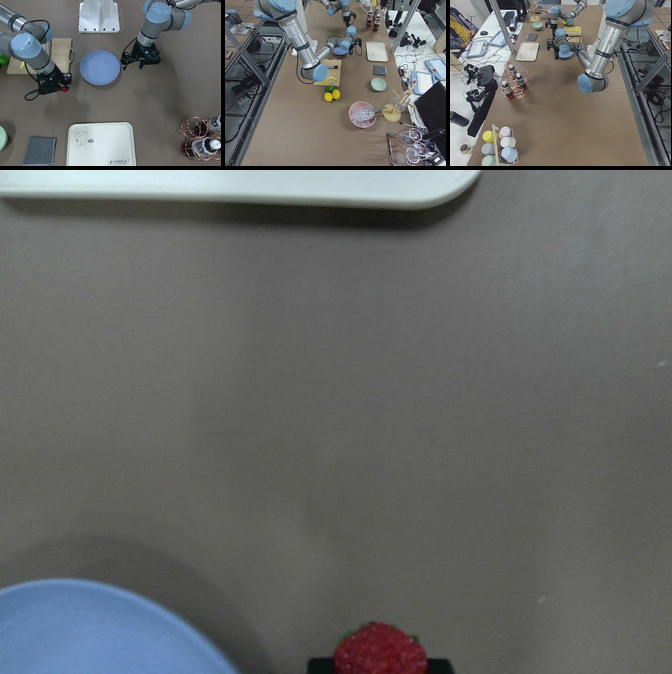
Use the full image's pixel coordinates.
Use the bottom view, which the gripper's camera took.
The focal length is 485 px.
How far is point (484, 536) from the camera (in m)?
0.216
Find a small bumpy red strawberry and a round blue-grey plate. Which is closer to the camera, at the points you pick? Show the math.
Small bumpy red strawberry: at (380, 651), depth ≈ 14.5 cm
Round blue-grey plate: at (95, 627), depth ≈ 24.8 cm
Depths: 14.5 < 24.8
Answer: small bumpy red strawberry
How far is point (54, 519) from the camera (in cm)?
26.0
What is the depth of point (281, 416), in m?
0.238
